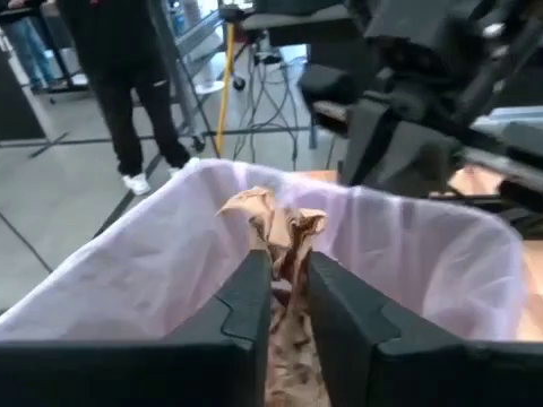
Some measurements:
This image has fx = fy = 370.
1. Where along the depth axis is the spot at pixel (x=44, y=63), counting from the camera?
The spot at pixel (x=44, y=63) sits 11.9 feet from the camera.
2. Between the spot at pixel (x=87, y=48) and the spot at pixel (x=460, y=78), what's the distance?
The 3D distance between the spot at pixel (x=87, y=48) and the spot at pixel (x=460, y=78) comes to 6.3 feet.
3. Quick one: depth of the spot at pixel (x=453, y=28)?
Measured from the camera, the spot at pixel (x=453, y=28) is 0.6 feet away.
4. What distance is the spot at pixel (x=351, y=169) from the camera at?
In camera coordinates, the spot at pixel (x=351, y=169) has a depth of 0.8 feet.
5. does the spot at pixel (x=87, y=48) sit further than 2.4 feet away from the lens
Yes.
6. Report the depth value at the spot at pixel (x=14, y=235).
The camera is separated from the spot at pixel (x=14, y=235) by 6.7 feet.
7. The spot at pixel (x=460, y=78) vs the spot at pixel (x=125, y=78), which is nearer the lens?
Out of the spot at pixel (x=460, y=78) and the spot at pixel (x=125, y=78), closest to the camera is the spot at pixel (x=460, y=78).
